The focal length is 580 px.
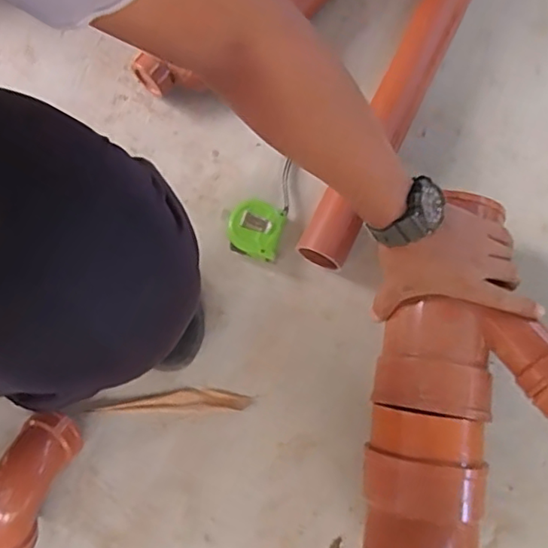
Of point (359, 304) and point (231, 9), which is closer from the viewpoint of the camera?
point (231, 9)

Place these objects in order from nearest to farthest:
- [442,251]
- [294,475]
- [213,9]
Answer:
[213,9] < [442,251] < [294,475]

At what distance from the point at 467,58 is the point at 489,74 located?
34mm

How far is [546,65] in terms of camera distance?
2.346ft

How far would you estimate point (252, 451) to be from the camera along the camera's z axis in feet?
2.083

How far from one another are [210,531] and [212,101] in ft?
1.605

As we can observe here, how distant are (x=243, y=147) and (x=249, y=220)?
10.9 centimetres

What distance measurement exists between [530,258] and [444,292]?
8.31 inches

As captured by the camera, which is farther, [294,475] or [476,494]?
[294,475]

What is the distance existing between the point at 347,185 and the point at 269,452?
1.019 feet

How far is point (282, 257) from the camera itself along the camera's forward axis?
0.674m

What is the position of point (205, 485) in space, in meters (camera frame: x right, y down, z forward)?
(-0.072, 0.221, 0.632)

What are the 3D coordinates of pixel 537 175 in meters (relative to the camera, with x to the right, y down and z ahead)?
(0.318, -0.120, 0.708)

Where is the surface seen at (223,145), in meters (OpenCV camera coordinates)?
(-0.062, -0.159, 0.709)

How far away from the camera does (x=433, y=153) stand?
28.23 inches

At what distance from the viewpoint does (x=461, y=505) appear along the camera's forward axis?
53.3 centimetres

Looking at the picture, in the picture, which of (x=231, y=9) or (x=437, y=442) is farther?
(x=437, y=442)

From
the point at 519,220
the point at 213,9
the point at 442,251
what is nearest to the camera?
the point at 213,9

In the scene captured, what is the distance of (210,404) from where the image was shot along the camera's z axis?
0.643m

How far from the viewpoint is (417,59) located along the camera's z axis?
0.720m

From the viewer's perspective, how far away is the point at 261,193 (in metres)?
0.703

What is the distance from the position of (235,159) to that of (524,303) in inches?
14.12

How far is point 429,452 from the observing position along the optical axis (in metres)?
0.537
